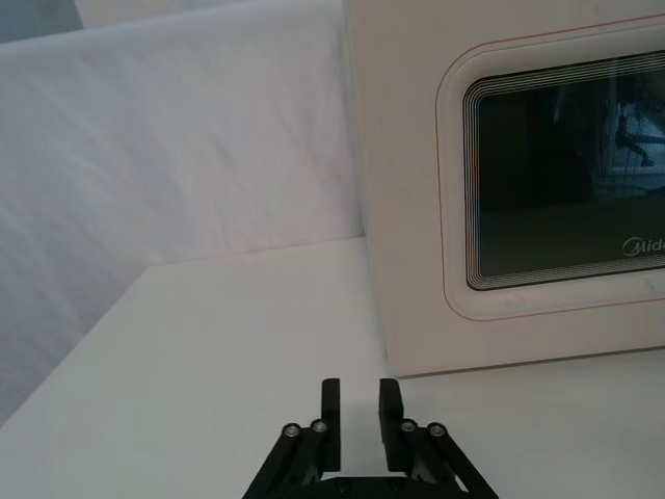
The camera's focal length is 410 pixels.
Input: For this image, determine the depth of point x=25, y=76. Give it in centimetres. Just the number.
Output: 45.1
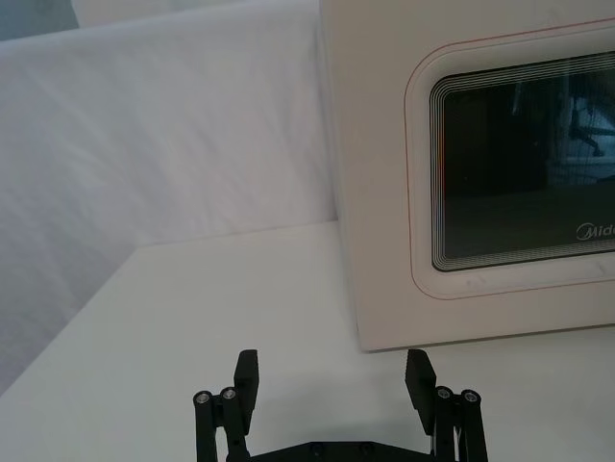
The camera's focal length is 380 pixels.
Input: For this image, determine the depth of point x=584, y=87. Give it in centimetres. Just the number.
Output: 20.8
